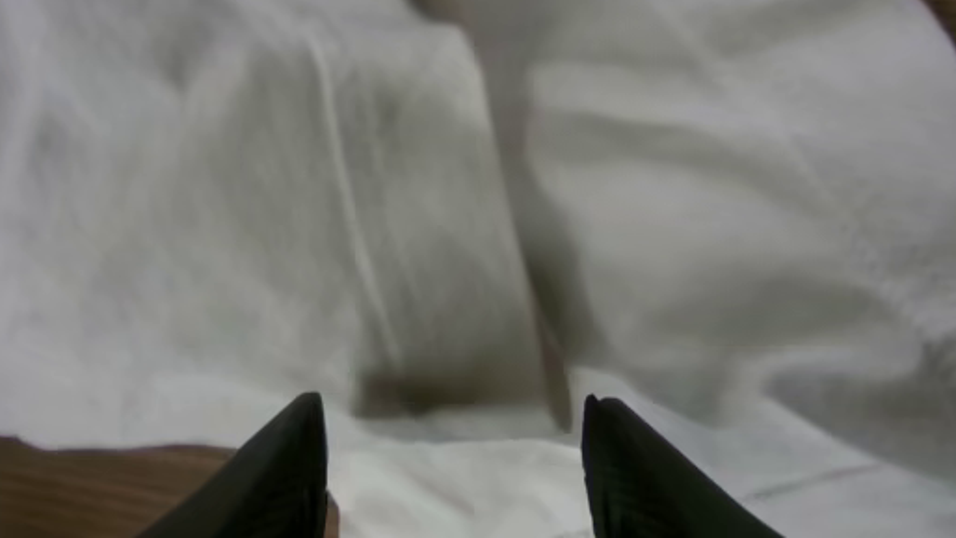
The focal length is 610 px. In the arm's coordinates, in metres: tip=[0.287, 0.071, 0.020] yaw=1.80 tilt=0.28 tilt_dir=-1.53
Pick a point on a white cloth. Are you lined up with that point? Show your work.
White cloth: at (843, 317)
Where the gripper would land: (509, 321)
Offset right in the image ≈ 0.056 m
Offset up in the image ≈ 0.015 m
Image right, in the arm's axes = (cos(yaw), sin(yaw)) = (cos(1.80), sin(1.80)) = (-0.227, 0.974)
Image up, in the arm's axes = (-sin(yaw), cos(yaw)) = (-0.974, -0.227)
Move = offset right × image right + offset up × image up = 0.056 × (-0.227, 0.974) + 0.015 × (-0.974, -0.227) = (-0.027, 0.051) m
Goal = tip + move = (0.287, 0.071) + (-0.027, 0.051) = (0.260, 0.122) m
Distance to move = √((-0.027)² + 0.051²) = 0.058 m
Lined up (within 0.02 m)? 0.058 ≥ 0.02, so no
